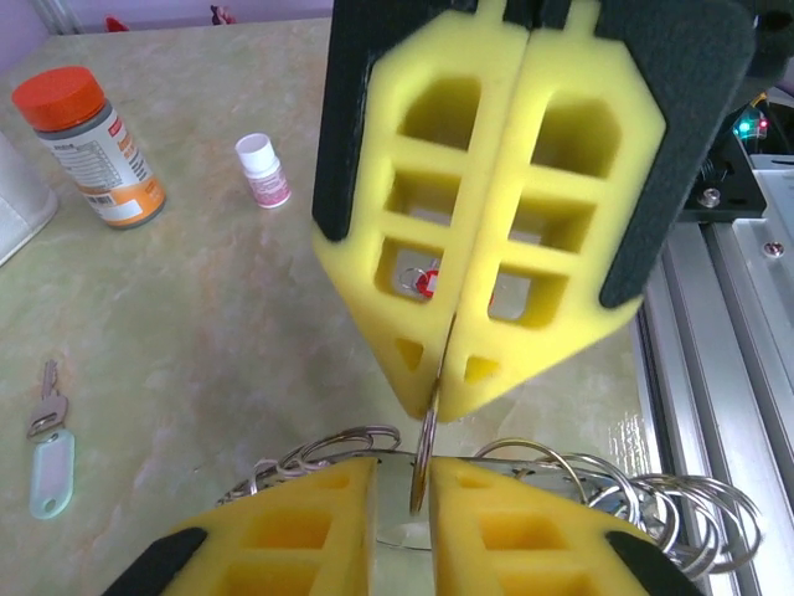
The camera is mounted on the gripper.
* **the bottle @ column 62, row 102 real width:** 5.0 cm.
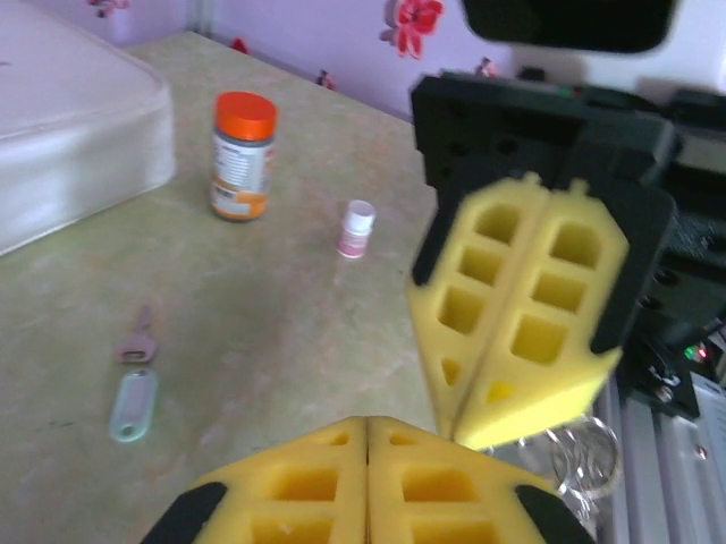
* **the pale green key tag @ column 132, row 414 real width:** 2.3 cm.
